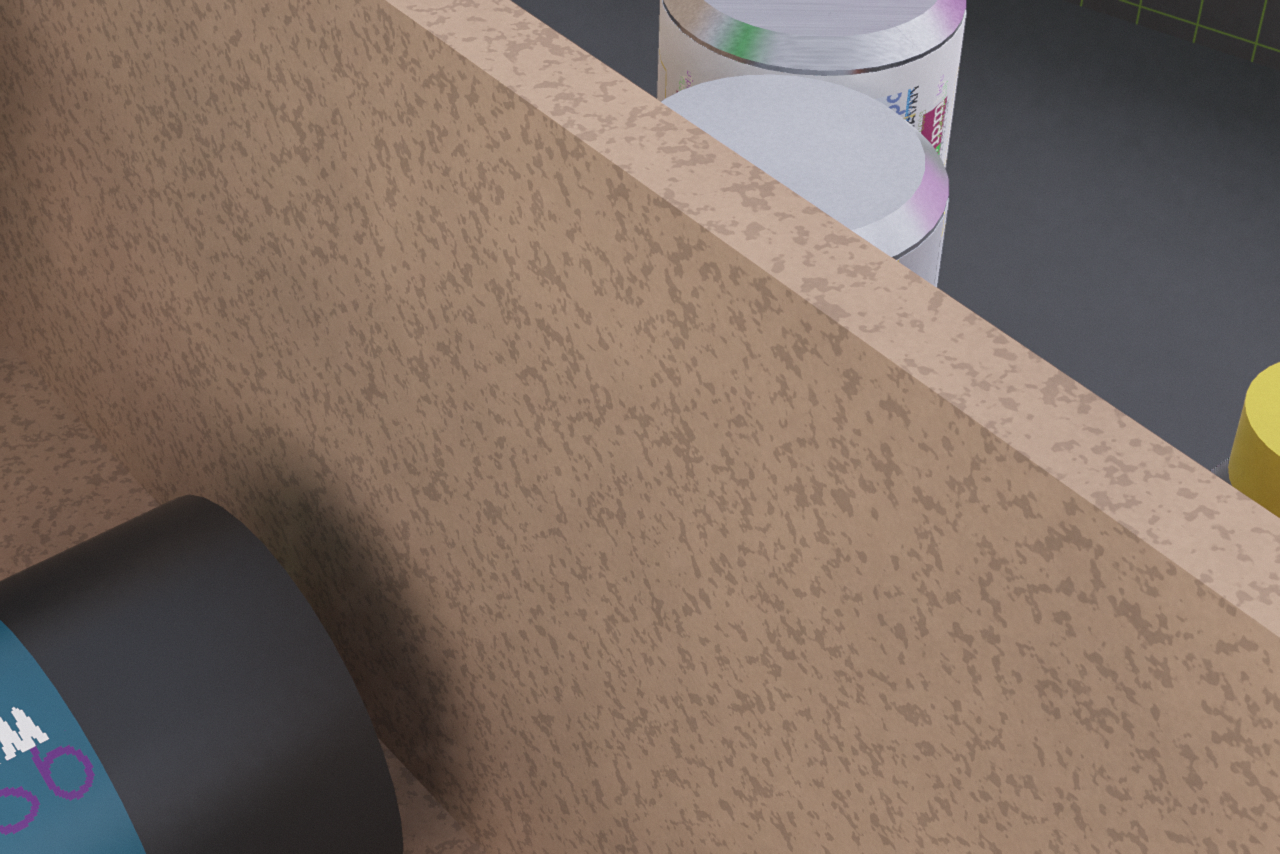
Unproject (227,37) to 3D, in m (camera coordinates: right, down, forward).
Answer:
(-0.064, -0.061, 0.339)

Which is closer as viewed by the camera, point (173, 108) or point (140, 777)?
point (140, 777)

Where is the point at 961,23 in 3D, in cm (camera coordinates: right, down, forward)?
(5.5, -6.9, 37.2)

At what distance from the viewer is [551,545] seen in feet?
1.06

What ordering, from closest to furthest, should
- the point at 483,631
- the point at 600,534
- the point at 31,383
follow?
the point at 600,534
the point at 483,631
the point at 31,383

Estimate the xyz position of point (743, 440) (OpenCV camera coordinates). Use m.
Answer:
(0.013, 0.002, 0.268)

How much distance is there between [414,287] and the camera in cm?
32.3

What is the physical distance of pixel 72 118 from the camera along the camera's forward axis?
0.41 m

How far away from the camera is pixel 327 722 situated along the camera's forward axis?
0.34 m

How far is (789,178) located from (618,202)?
2.53 inches

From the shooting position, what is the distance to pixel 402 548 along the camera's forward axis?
1.204ft

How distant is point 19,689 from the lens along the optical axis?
321mm

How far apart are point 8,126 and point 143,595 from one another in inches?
5.71

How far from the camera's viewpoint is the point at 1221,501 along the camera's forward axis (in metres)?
0.22

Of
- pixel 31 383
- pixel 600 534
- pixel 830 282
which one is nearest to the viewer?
pixel 830 282

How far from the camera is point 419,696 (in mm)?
388

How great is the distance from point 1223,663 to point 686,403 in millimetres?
84

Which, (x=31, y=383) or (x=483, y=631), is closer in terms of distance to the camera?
(x=483, y=631)

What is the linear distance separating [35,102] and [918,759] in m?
0.24

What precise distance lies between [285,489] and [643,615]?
11.4 cm

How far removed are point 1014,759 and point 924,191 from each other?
0.11 m

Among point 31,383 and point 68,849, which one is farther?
point 31,383

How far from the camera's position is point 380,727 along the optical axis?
41.1cm
